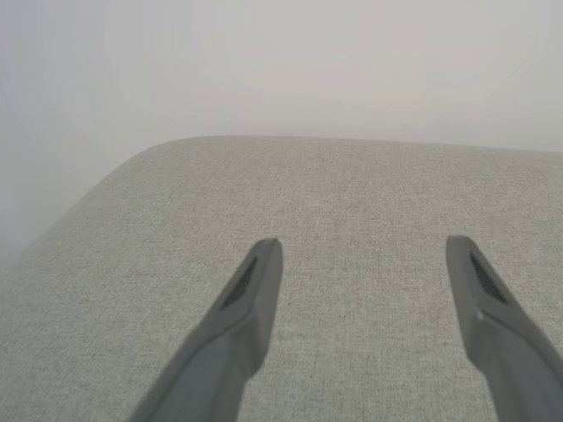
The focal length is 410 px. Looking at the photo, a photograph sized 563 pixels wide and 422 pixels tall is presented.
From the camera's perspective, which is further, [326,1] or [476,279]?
[326,1]

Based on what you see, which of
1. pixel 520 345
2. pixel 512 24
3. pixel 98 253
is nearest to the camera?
pixel 520 345

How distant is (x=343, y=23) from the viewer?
0.53 metres

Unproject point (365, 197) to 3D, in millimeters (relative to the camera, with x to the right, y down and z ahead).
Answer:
(67, -10, 328)

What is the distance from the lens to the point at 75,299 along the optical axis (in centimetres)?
30.0

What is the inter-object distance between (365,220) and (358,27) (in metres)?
0.34

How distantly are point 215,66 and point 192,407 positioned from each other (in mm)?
582

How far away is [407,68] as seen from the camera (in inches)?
21.48

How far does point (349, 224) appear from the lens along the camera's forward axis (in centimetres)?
30.6

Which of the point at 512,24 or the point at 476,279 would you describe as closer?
the point at 476,279

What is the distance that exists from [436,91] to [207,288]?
1.450ft

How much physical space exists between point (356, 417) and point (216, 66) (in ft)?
1.68

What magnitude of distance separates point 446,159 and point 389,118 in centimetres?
25.7

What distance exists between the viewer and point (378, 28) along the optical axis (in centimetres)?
52.1

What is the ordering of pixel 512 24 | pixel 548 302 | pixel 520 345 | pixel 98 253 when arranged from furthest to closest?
pixel 512 24 > pixel 98 253 > pixel 548 302 > pixel 520 345

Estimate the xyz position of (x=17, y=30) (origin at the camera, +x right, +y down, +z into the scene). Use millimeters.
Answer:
(-355, -246, 610)

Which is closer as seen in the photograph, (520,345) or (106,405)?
(520,345)

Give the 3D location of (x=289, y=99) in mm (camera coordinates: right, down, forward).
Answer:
(11, -164, 606)

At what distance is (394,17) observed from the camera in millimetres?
509

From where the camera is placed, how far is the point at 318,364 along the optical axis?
22.7 cm

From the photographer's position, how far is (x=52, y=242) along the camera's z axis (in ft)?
1.19

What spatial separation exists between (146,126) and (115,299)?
43.4cm

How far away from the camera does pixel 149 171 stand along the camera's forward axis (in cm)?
43.0
